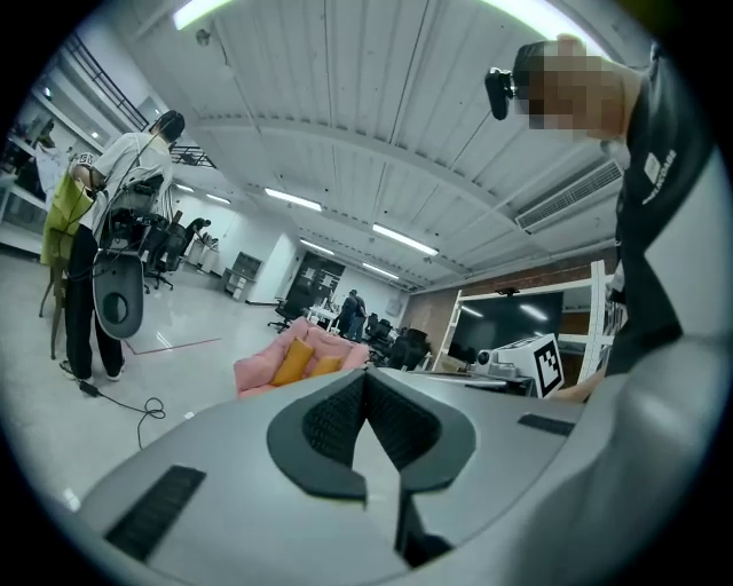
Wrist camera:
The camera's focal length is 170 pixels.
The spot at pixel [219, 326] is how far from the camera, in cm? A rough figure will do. Maybe 218 centimeters.
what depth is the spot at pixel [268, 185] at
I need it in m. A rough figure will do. The depth is 3.46 meters.
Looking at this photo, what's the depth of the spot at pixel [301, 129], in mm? 1530 millimeters from the camera.
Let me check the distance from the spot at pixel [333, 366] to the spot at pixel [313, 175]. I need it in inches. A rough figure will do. 119 inches or so.
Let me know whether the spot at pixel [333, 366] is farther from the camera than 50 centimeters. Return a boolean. True
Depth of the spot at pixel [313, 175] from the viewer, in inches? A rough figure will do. Looks like 105 inches.
